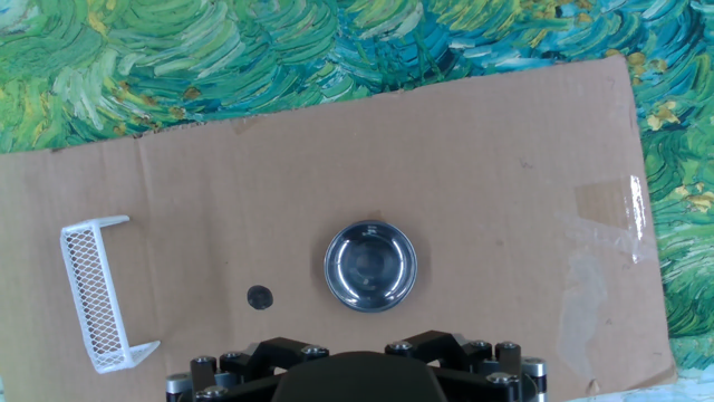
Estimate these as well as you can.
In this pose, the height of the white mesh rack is 77 millimetres.
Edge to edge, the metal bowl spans 78 millimetres.
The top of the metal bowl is 21 millimetres above the work surface.
